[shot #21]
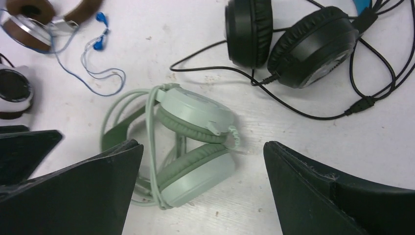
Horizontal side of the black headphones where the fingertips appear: left
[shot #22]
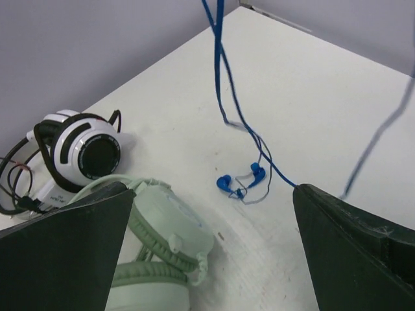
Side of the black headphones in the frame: left.
